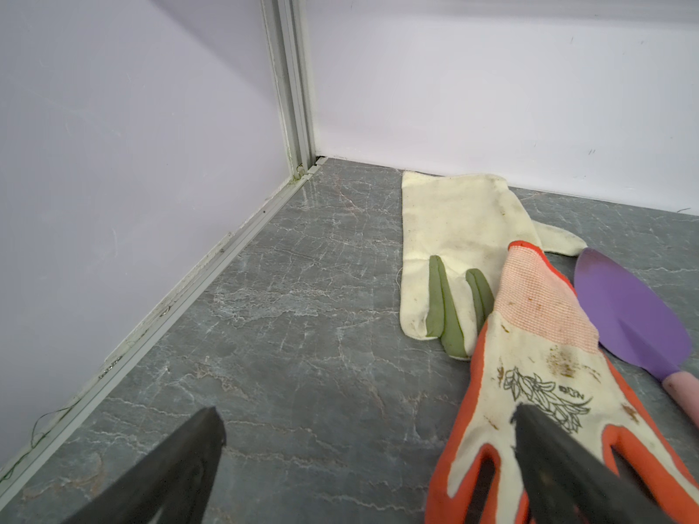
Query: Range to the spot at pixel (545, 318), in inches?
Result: 7.9 inches.
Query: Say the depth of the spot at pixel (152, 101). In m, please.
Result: 0.260 meters.
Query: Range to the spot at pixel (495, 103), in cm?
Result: 35.6 centimeters.
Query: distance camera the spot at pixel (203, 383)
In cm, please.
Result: 21.7 centimeters.
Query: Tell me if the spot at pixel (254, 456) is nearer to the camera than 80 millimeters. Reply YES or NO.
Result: NO.
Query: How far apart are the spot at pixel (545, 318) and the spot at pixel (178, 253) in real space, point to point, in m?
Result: 0.338 meters.
